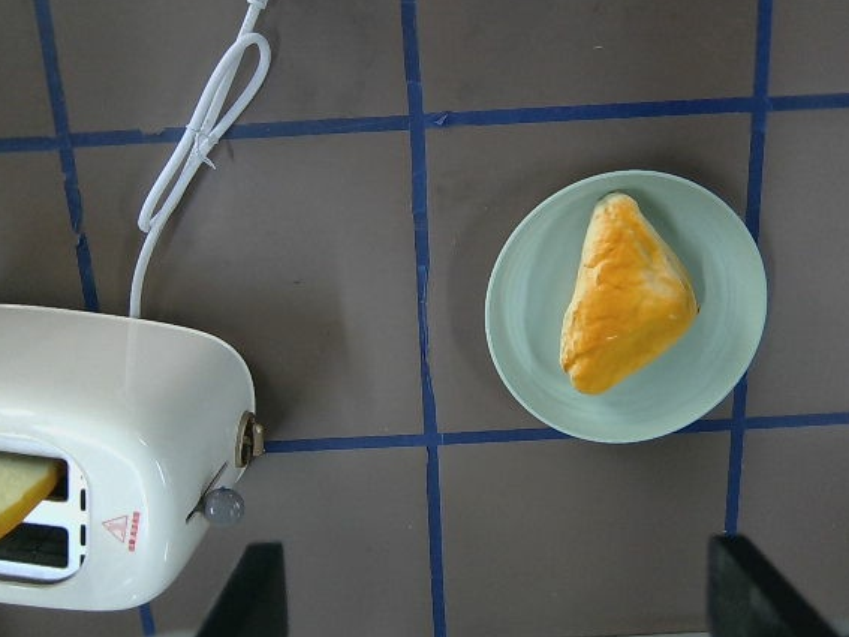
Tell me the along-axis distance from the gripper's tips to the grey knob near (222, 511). 9.0 in from the fingertips.
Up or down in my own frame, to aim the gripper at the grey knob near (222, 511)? It's down in the gripper's frame.
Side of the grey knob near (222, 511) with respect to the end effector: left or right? Looks like left.
